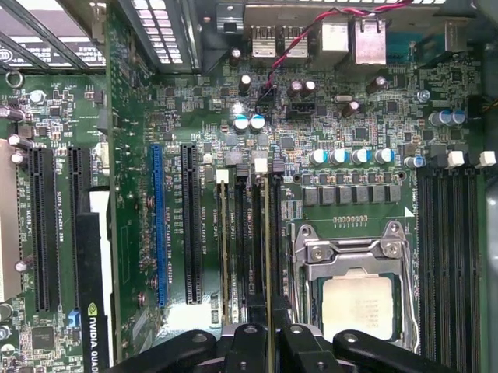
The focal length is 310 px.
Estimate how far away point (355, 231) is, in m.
0.19
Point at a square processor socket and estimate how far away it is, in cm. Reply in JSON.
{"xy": [354, 288], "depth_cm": 18.2}
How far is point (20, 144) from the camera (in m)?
0.16
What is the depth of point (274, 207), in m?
0.18
